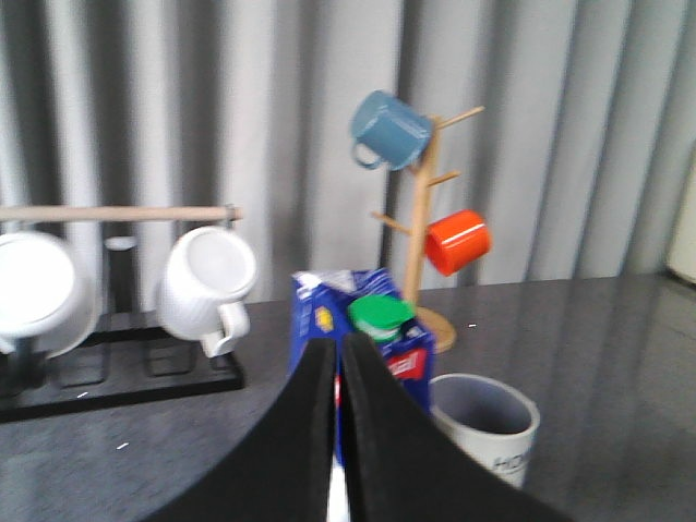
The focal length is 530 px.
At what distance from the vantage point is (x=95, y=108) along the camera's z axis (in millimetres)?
581

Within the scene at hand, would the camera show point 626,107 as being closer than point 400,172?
No

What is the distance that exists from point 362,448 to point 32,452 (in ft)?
1.513

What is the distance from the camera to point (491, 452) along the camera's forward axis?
386 mm

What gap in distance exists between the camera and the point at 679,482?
19.45 inches

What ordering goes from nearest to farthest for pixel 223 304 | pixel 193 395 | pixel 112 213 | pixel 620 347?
pixel 223 304 < pixel 112 213 < pixel 193 395 < pixel 620 347

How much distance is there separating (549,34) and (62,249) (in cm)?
70.6

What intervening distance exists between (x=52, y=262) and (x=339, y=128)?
407 millimetres

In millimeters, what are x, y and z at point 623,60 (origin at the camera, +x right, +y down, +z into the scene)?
(443, -323, 854)

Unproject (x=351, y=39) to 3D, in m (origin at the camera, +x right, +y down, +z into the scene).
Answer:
(0.005, -0.282, 0.672)

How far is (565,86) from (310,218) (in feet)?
1.461

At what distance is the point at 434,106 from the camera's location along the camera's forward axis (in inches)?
29.99

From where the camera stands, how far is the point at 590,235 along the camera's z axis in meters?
0.966

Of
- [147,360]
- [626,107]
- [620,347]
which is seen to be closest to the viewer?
[147,360]

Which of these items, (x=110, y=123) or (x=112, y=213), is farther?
(x=110, y=123)

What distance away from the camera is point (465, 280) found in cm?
90.3

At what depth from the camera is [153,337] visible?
622 millimetres

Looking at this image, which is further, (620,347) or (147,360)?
(620,347)

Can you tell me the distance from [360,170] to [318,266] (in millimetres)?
155

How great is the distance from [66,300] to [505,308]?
62.6 cm

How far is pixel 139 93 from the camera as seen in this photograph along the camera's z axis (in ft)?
1.938

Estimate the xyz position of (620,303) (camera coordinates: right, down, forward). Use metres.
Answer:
(0.459, 0.071, 0.912)

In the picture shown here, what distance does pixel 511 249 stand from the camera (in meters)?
0.911
